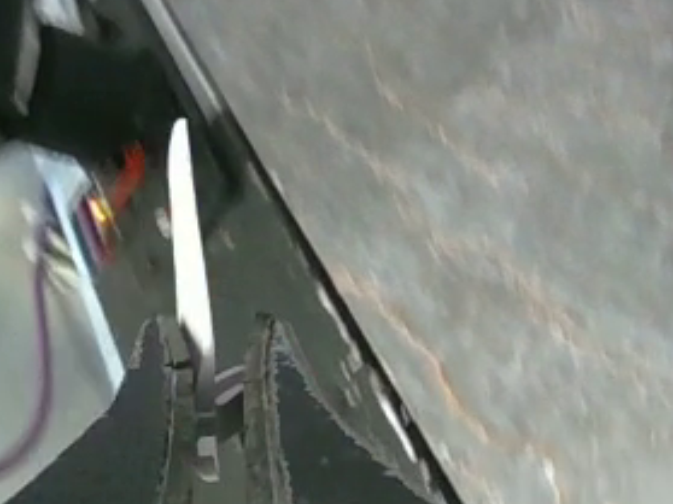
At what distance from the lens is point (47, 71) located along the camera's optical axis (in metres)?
0.457

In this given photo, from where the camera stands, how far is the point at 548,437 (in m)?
0.319

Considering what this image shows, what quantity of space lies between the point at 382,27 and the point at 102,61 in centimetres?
14.6

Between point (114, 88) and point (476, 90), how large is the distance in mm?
192

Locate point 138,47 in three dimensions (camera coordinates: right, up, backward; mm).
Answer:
(-102, 104, -520)

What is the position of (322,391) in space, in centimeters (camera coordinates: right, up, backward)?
(-0.7, -5.2, -39.0)

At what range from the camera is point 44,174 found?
0.583 metres

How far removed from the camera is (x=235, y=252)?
445 mm

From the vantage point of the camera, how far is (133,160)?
0.496 meters

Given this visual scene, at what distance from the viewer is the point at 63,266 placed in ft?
1.792

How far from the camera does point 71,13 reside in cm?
60.8

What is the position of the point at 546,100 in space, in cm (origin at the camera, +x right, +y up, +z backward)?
(6.7, 5.0, -34.4)

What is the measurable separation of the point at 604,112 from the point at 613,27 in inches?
1.07

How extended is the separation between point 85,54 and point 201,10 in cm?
6.5

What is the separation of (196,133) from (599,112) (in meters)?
0.213

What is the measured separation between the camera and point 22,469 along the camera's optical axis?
535mm

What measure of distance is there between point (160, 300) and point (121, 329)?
0.101ft

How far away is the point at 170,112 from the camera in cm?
49.7

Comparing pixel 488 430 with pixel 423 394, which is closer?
pixel 488 430
